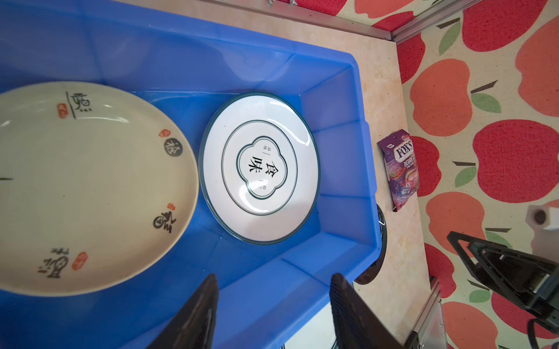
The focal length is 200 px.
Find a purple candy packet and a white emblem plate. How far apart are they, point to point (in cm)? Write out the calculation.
Purple candy packet: pixel (400, 169), depth ~ 45.7 cm
White emblem plate: pixel (260, 167), depth ~ 25.3 cm
Gap across the image ~ 31.4 cm
Depth gap = 45.7 - 25.3 = 20.4 cm
Straight-line distance = sqrt(gap across the image**2 + depth gap**2) = sqrt(31.4**2 + 20.4**2) = 37.4 cm
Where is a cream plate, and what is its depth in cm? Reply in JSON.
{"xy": [90, 187], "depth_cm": 15.8}
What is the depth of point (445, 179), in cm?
56.8
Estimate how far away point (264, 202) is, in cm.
25.4
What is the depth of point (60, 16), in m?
0.098
